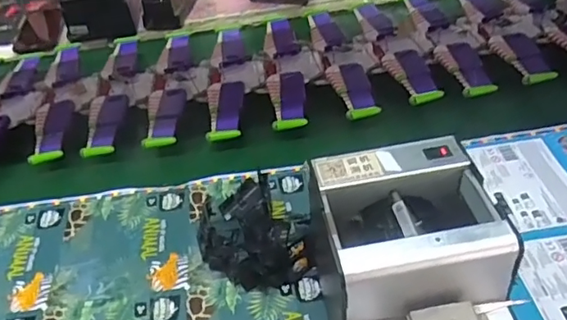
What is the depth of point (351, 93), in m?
0.719
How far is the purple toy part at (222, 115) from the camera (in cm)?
71.8
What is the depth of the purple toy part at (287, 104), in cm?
71.9
